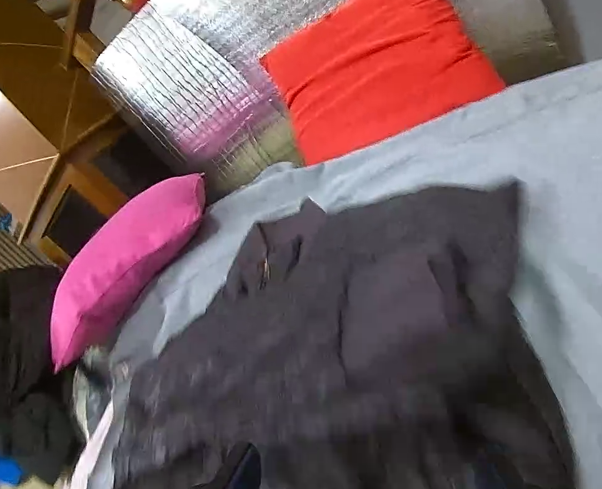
Comparing the spot at pixel (422, 327) and the spot at pixel (30, 388), the more distant object is the spot at pixel (30, 388).
The camera's distance to the spot at pixel (376, 279) comes out to 26 cm.
distance from the spot at pixel (587, 77) to the spot at pixel (295, 404) is roughly 52 cm
For the spot at pixel (295, 404) versus the spot at pixel (458, 155), the deeper object is the spot at pixel (458, 155).
Of the two, the spot at pixel (587, 77) and the spot at pixel (564, 64), the one nearest the camera is the spot at pixel (587, 77).
